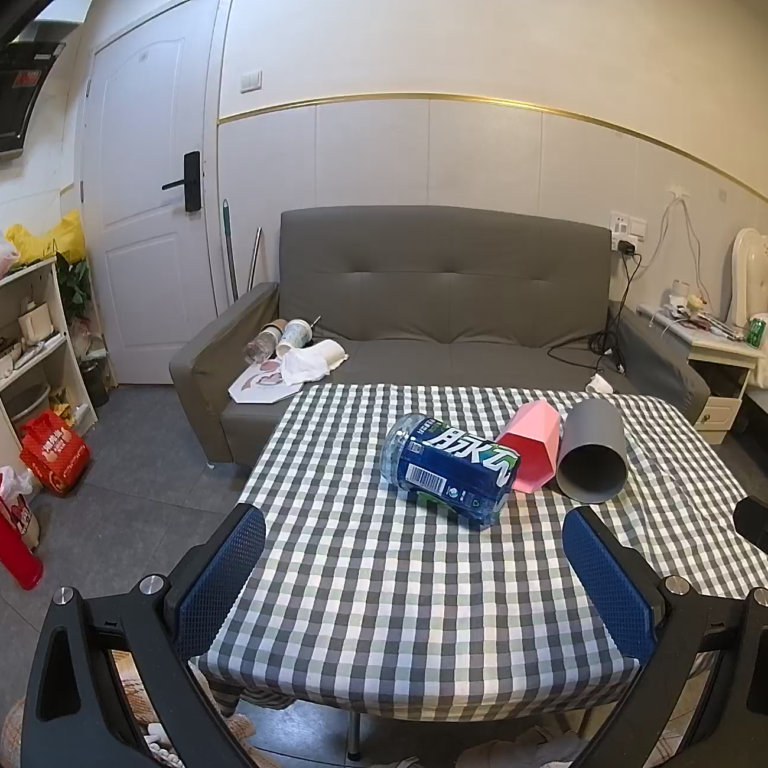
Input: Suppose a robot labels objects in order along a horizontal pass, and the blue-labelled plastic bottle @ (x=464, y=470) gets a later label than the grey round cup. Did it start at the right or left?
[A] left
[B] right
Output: B
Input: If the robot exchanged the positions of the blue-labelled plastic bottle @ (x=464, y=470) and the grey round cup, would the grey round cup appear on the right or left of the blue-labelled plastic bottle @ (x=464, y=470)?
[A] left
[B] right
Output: A
